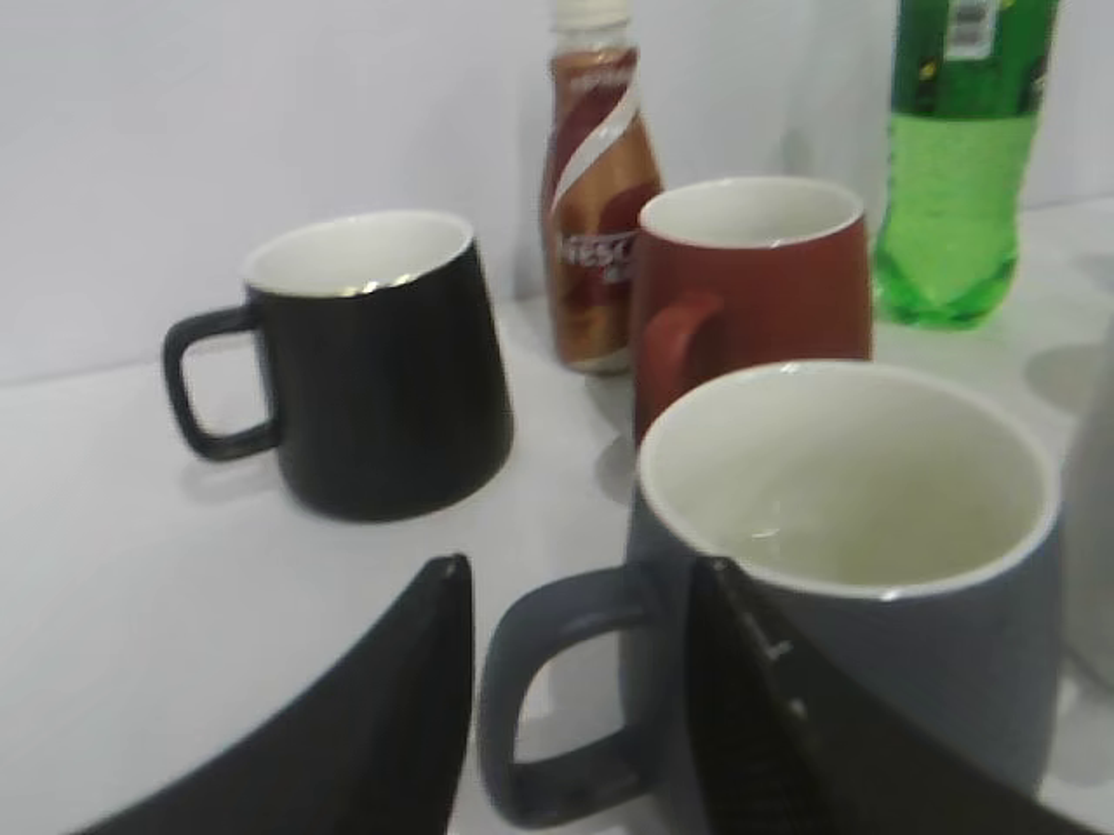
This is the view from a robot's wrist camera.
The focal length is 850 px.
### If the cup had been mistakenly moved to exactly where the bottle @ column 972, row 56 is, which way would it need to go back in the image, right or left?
Left

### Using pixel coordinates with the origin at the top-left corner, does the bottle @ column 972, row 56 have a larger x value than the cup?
Yes

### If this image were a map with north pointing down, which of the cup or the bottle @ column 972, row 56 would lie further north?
The cup

